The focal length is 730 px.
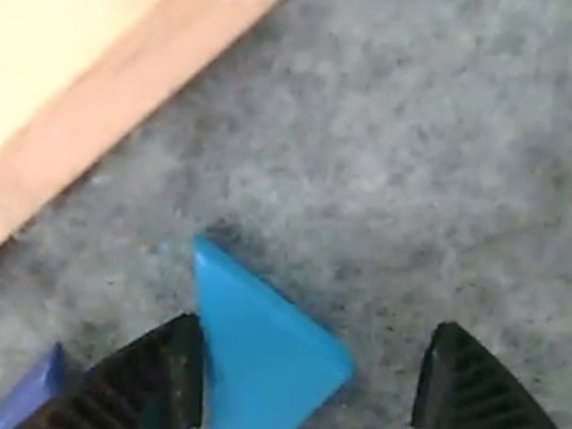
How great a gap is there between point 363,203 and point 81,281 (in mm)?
48

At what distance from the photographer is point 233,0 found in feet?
0.311

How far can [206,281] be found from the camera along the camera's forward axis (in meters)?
0.113

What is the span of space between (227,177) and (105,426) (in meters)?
0.042

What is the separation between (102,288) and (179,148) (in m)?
0.027

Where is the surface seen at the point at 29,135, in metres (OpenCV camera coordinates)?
(-0.035, -0.011, 0.098)

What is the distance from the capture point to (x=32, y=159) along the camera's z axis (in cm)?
9.9

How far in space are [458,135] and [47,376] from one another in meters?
0.075

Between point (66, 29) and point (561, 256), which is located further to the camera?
point (561, 256)

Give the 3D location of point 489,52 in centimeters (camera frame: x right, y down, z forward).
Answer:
(3.0, -2.4, 11.1)

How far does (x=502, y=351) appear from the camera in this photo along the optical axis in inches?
5.21

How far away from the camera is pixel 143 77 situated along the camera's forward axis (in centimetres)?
9.7

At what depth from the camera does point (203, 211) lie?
116mm

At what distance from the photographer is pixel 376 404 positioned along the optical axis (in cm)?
13.4

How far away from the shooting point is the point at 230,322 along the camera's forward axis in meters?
0.116

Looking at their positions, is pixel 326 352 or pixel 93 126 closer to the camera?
pixel 93 126

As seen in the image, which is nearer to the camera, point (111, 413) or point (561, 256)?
point (111, 413)

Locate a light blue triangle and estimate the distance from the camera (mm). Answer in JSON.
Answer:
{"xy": [261, 362], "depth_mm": 119}
